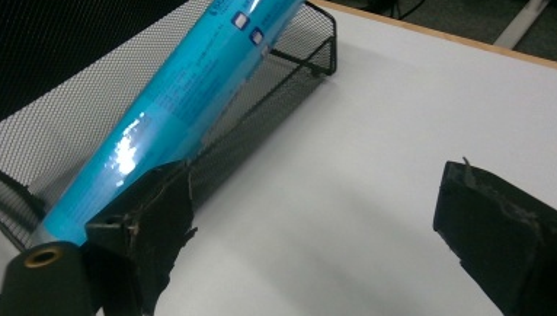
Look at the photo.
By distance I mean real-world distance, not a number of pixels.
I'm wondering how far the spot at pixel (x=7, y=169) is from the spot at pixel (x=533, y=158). Roughly 51.7cm
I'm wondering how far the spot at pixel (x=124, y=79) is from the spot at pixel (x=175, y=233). Roughly 38.7cm
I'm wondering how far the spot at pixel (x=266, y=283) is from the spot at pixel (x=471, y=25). Roughly 161.6cm
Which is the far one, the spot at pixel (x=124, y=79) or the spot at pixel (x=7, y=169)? The spot at pixel (x=124, y=79)
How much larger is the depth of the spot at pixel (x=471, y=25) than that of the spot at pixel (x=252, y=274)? Roughly 116.9cm
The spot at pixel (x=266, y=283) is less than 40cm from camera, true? Yes
